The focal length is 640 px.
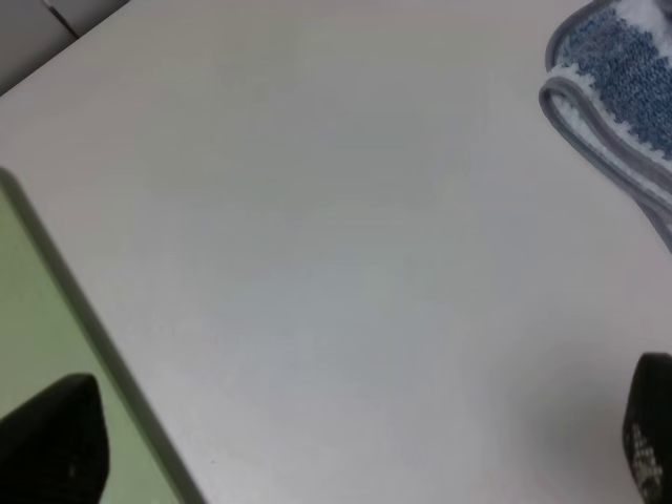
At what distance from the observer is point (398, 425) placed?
330mm

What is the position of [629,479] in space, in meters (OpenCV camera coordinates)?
(0.138, 0.107, 0.301)

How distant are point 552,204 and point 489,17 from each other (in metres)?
0.13

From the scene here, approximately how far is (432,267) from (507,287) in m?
0.04

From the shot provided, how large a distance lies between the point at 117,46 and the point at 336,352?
0.891ft

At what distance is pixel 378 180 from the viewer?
1.235 feet

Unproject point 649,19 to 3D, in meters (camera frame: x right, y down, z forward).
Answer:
(0.158, -0.116, 0.323)

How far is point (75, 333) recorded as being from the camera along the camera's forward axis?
38.4 centimetres

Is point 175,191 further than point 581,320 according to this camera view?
Yes

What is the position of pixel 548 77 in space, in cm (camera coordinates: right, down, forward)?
(11.2, -9.1, 33.9)

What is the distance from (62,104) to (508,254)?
0.32 m

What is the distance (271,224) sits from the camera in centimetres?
38.2

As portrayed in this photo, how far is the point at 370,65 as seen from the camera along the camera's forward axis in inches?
15.85

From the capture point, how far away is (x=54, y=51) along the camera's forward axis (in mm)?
476

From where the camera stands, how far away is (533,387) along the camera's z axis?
1.057 feet

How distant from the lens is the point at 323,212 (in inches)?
14.84

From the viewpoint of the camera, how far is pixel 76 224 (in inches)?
16.16

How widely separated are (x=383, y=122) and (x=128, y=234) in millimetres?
172

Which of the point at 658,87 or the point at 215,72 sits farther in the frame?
the point at 215,72

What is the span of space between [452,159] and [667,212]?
115 mm
